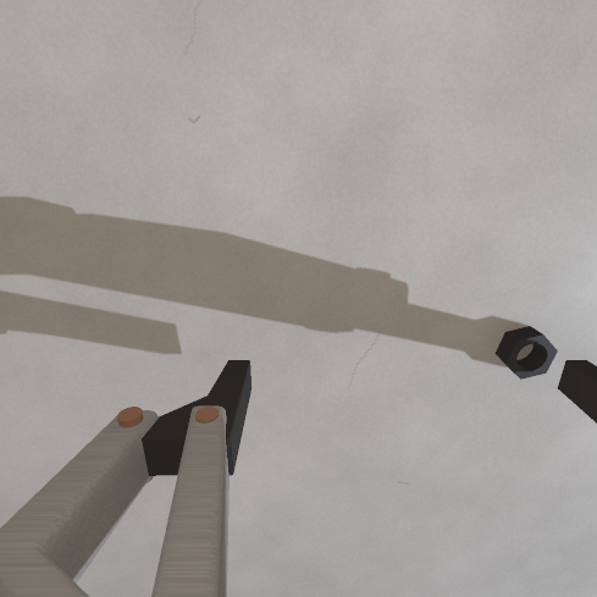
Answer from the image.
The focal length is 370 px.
Query: Along the viewing direction, how far away is the nut located at <530, 361>, in metres?
Result: Roughly 0.109 m
Query: Not the pixel distance, the real one: how far is the spot at pixel <402, 512> from the nut located at <530, 361>, in metres?
Result: Roughly 0.070 m
Query: How far does the spot at pixel <71, 289> lie from the point of view of this shot, in metres?
Result: Roughly 0.105 m
Query: Give me the range from the camera to the spot at pixel <402, 512>. Give it in metres.
Result: Roughly 0.131 m
Query: What distance is there between the spot at pixel <438, 390> and the spot at pixel <133, 398>, in metres?
Result: Roughly 0.096 m
Query: In three-dimensional space, how far apart are the spot at pixel <369, 578> and the spot at pixel <26, 127>, in metres?
Result: Roughly 0.184 m
Query: What's the straight distance from the spot at pixel <71, 289> over to the spot at pixel <256, 130>, in metres?
Result: Roughly 0.068 m
Query: What's the camera's distance to the spot at pixel <256, 130>, in metres?
Result: Roughly 0.092 m
